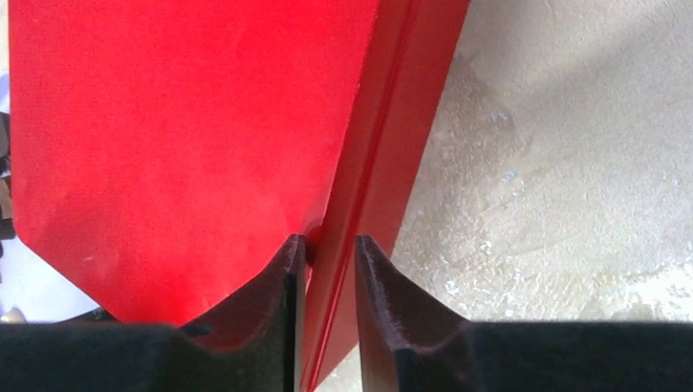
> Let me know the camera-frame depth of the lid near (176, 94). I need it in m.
The depth is 0.166 m.
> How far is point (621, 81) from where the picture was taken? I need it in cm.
16.6 cm, roughly.
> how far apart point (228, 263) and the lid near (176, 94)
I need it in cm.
My estimate is 6.5 cm.
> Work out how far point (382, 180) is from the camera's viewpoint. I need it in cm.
That's 15.6 cm.
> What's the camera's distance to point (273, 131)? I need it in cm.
14.7 cm, roughly.
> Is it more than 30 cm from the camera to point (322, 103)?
no
